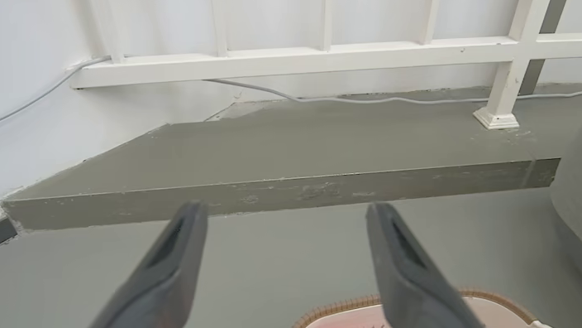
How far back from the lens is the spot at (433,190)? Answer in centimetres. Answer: 81.8 centimetres
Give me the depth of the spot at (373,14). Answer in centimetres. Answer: 100.6 centimetres
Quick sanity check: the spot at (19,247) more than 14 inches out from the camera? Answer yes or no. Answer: yes
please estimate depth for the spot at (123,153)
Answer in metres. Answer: 0.844 metres
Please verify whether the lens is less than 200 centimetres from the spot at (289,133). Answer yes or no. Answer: yes
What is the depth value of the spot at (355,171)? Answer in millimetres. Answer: 781 millimetres
